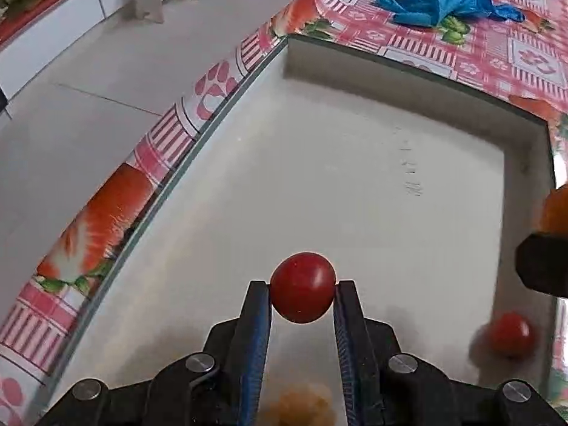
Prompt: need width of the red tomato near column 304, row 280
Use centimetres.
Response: Approx. 2.0 cm.

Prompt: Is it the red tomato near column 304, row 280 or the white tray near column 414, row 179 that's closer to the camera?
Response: The red tomato.

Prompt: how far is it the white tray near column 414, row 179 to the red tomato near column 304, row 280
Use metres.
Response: Approx. 0.143 m.

